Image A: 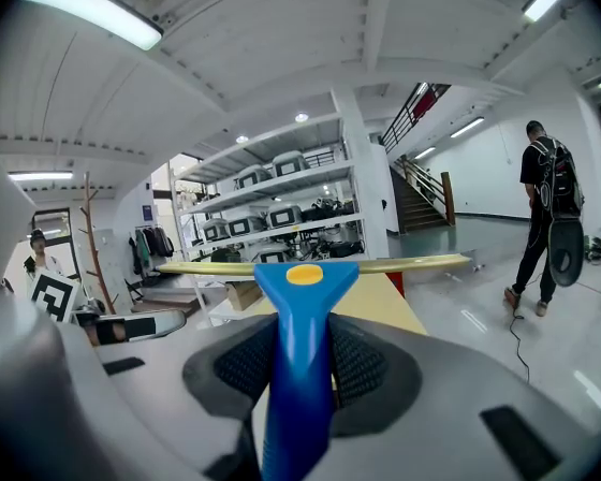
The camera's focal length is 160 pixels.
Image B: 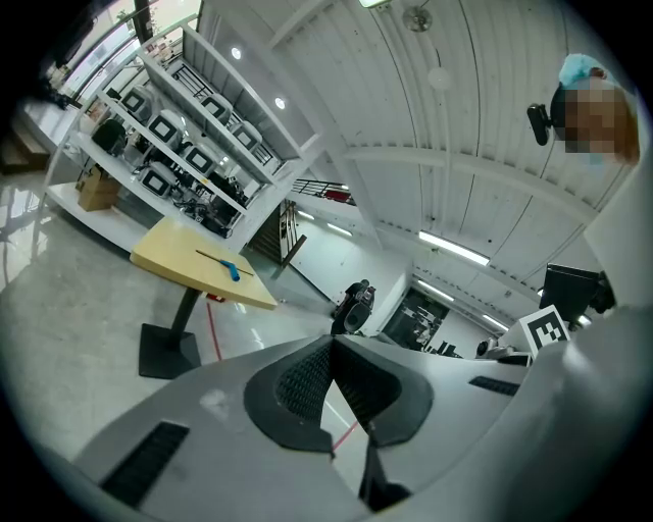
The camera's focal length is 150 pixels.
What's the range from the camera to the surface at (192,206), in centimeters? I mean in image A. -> 156 cm
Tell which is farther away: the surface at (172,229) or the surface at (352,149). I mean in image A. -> the surface at (172,229)
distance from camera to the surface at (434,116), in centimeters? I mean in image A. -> 246 cm
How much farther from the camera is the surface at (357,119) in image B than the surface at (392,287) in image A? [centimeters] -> 106 cm
